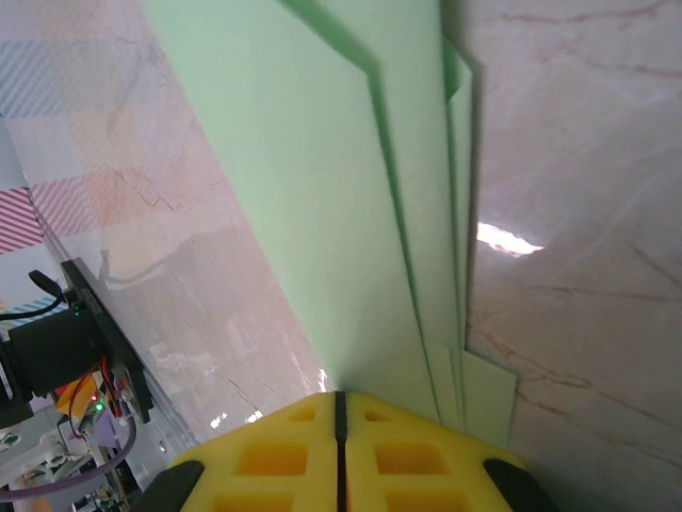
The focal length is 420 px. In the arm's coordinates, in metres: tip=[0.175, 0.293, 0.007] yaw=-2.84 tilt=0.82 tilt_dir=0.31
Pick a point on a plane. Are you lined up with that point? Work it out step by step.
Plane: pixel (320, 192)
Going straight down, the gripper lands at: (353, 407)
Offset right in the image ≈ -0.008 m
Offset up in the image ≈ 0.050 m
Image right, in the arm's axes = (cos(yaw), sin(yaw)) = (cos(-2.84), sin(-2.84)) = (-0.955, -0.297)
Image up, in the arm's axes = (-sin(yaw), cos(yaw)) = (0.297, -0.955)
Move = offset right × image right + offset up × image up = -0.008 × (-0.955, -0.297) + 0.050 × (0.297, -0.955) = (0.022, -0.045) m
Goal = tip + move = (0.175, 0.293) + (0.022, -0.045) = (0.197, 0.248) m
Length of the move = √(0.022² + (-0.045)²) = 0.050 m
Lined up (within 0.02 m)? 0.050 ≥ 0.02, so no
